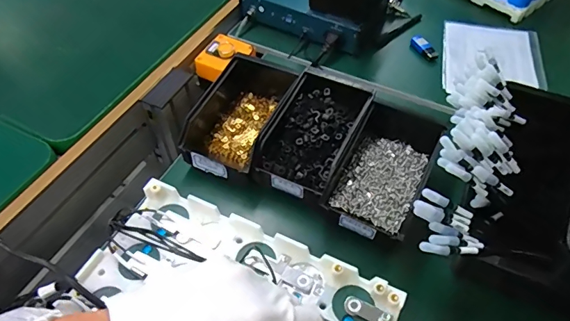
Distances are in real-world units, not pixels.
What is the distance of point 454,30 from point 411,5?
114 mm

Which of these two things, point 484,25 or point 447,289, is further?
point 484,25

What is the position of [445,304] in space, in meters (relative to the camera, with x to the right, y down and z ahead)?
(0.180, 0.162, 0.474)

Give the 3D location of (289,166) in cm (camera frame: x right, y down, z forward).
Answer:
(0.6, 0.8, 55.2)

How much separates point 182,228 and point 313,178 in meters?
0.213

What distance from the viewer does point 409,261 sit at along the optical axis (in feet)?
1.646

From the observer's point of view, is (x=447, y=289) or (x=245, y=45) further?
(x=245, y=45)

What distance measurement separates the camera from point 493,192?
43.8 cm

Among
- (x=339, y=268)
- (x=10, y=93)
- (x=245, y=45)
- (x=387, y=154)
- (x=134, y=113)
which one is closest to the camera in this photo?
(x=339, y=268)

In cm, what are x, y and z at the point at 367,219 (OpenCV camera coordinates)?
(9.6, 6.9, 49.3)

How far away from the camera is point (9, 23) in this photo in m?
0.991

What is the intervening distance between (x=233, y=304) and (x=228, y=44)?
53.4 cm

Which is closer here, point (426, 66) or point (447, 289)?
point (447, 289)

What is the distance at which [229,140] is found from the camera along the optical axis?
59.9cm

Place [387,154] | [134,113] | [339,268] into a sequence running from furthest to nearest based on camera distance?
[134,113], [387,154], [339,268]

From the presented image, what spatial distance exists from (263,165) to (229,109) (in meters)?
0.145

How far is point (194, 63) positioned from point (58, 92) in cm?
38.5

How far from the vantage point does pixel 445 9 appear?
2.780 ft

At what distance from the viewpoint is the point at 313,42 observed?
2.439ft

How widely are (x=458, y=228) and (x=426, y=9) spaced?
1.884ft

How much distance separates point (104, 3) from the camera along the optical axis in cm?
88.2

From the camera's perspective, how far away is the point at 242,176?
55.0cm

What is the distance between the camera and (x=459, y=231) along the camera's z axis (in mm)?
422
